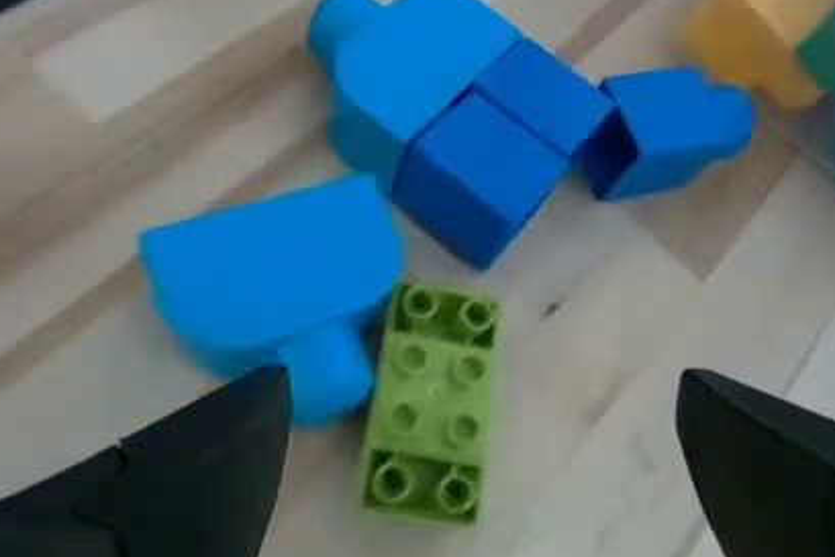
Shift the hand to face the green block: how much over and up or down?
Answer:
Left by 0.8 centimeters, down by 3.4 centimeters.
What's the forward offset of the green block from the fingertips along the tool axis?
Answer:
5.8 centimeters.
